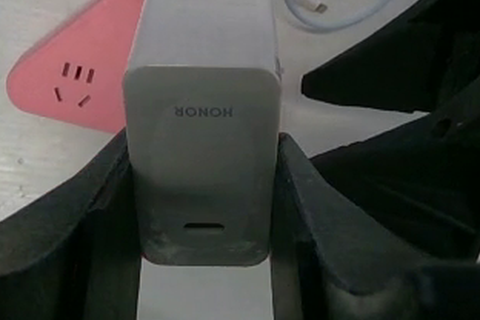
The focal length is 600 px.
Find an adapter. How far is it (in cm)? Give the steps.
Position in the image: (202, 76)
Endpoints: (126, 103), (279, 103)
Span in pixels = 279 - 126 = 153 px
Actual span ~ 2.8 cm
Distance = focal length * actual span / span in pixels = 600 * 2.8 / 153 = 11.0 cm
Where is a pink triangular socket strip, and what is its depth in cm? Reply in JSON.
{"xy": [70, 79], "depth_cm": 31.4}
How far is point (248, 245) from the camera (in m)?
0.130
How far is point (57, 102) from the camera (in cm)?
31.6
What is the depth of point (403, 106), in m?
0.301
